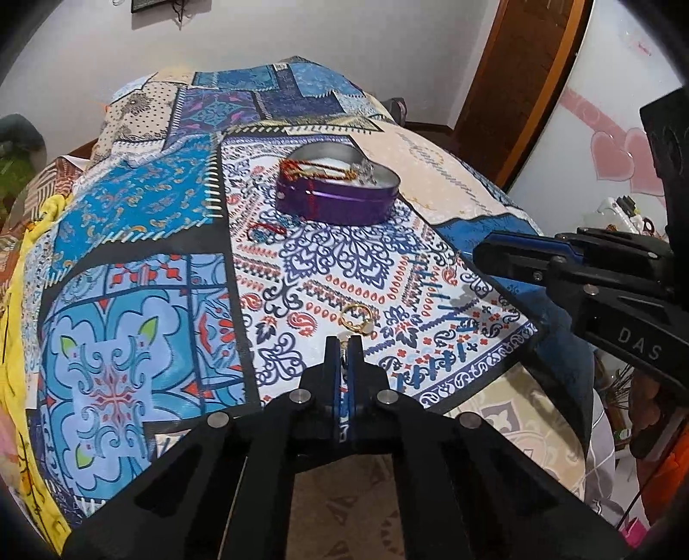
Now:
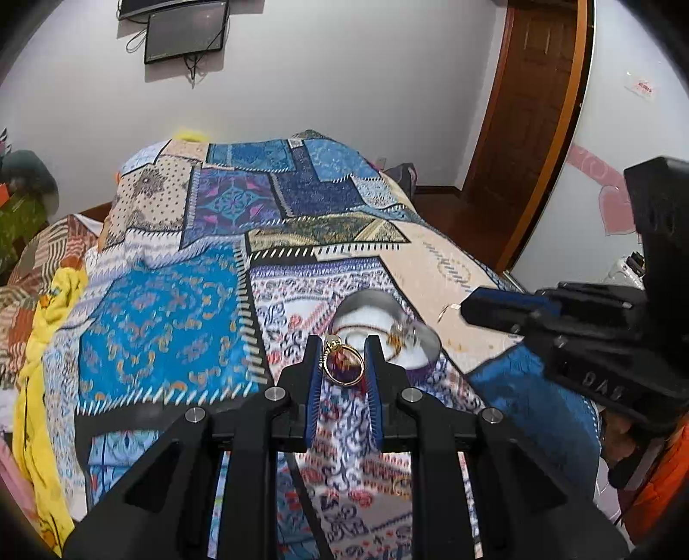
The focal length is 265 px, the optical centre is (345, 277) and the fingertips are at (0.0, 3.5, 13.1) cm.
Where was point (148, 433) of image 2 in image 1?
[99, 266]
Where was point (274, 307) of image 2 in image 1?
[240, 163]
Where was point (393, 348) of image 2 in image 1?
[347, 177]
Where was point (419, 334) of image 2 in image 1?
[374, 170]
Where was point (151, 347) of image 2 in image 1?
[121, 204]
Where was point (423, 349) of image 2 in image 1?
[378, 180]
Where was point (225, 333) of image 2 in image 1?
[190, 186]
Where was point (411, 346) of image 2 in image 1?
[365, 180]
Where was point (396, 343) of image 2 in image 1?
[351, 176]
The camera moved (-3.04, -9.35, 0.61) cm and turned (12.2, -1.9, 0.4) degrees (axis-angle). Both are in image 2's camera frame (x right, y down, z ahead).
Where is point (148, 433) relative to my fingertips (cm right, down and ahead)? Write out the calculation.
Match in image 1: (99, 266)
Lens distortion: too large to triangulate
Depth by eye ≈ 13.0 cm
Right of the camera ≈ -14.7 cm
Down from the camera ≈ 11.6 cm
Offset = (right, down, depth) - fingertips = (-14.7, 11.6, 13.0) - (0.0, 3.5, 13.1) = (-14.7, 8.1, -0.1) cm
Would closing now pinch that exact spot? no
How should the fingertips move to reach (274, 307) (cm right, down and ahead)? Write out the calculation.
Match in image 1: (240, 163)
Lens distortion: too large to triangulate
Depth by eye ≈ 25.9 cm
Right of the camera ≈ -7.1 cm
Down from the camera ≈ 3.0 cm
Offset = (right, down, depth) - fingertips = (-7.1, 3.0, 25.9) - (0.0, 3.5, 13.1) = (-7.1, -0.5, 12.8) cm
Would closing now pinch that exact spot? no
